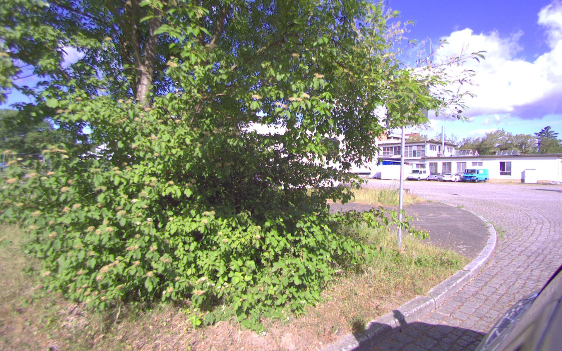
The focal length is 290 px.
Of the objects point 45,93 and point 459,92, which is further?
point 459,92

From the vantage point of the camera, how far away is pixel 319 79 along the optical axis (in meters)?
1.73

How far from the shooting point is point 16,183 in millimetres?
2014

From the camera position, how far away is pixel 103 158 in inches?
106

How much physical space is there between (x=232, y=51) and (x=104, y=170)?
75.4 inches

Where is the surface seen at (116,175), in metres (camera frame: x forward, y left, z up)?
(2.44, 1.35, -0.02)

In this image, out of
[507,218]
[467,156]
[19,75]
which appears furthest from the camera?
[467,156]

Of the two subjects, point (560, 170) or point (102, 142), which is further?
point (560, 170)

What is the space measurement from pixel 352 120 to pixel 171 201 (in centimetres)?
221

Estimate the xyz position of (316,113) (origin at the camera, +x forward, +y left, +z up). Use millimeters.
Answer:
(2330, -315, 457)

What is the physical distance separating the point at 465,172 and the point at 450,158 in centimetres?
798

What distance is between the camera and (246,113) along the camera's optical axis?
3845 millimetres

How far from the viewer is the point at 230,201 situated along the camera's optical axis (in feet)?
12.1

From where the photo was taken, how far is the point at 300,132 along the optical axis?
2.39 m

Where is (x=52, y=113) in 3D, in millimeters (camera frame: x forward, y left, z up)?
(2171, 1679, 423)

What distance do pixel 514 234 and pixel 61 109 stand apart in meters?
9.13

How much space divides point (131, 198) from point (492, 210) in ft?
44.1

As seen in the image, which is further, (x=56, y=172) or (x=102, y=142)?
(x=102, y=142)

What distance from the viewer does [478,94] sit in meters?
2.74

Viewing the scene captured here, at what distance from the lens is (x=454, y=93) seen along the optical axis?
2778mm

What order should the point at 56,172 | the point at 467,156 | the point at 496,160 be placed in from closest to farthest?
the point at 56,172 < the point at 496,160 < the point at 467,156

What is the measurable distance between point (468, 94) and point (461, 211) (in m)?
9.49

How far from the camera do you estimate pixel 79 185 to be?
88.1 inches
